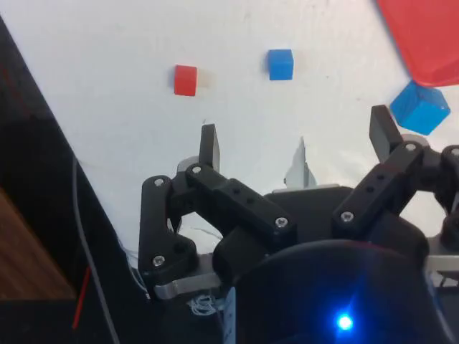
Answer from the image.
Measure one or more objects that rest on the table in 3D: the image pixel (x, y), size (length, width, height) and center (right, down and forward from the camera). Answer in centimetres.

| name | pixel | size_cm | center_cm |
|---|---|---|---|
| small blue cube | [280, 61] | [3.2, 2.7, 2.8] | [6.6, -14.1, 57.6] |
| small red cube | [185, 77] | [3.0, 2.7, 3.0] | [-5.9, -12.5, 59.6] |

